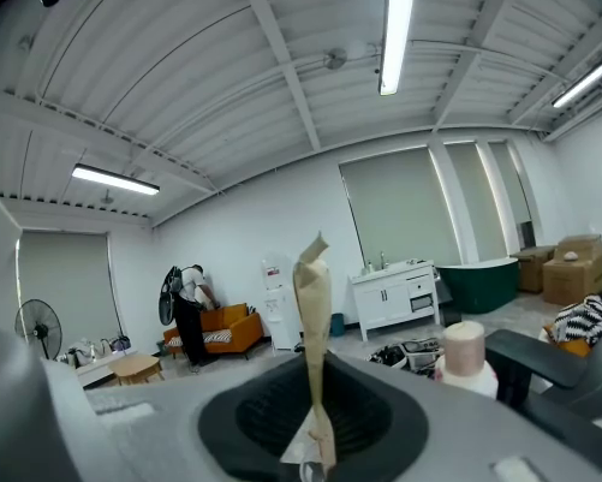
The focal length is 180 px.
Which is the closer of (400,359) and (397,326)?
(400,359)

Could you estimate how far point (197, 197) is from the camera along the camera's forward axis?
317.5 cm

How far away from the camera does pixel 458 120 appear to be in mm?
2070

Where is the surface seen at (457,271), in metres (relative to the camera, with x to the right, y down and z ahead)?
(1.879, 0.313, 1.717)

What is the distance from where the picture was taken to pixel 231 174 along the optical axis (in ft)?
9.839

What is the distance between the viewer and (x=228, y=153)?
2.538m

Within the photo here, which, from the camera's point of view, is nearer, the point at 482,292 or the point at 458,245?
the point at 482,292

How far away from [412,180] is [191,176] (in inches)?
134.66

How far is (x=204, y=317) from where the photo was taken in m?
2.859

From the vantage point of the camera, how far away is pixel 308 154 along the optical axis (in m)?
2.715

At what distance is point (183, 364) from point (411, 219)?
4223 mm

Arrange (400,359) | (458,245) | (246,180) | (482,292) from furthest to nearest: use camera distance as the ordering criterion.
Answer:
(246,180), (458,245), (482,292), (400,359)

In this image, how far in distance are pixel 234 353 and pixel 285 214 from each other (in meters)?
2.317

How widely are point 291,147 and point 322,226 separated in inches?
52.87

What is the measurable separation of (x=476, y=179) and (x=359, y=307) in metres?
2.914

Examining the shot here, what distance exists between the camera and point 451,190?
227.7 cm

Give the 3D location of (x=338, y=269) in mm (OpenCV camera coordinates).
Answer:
(539, 415, 2567)

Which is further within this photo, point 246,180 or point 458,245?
point 246,180

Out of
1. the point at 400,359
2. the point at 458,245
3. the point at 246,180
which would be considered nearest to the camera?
the point at 400,359

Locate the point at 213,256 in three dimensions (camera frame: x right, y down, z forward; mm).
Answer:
(-1581, 253, 3140)

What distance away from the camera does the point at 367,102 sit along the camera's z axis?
2019 mm

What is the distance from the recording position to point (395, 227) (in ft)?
8.197

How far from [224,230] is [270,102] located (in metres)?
2.114
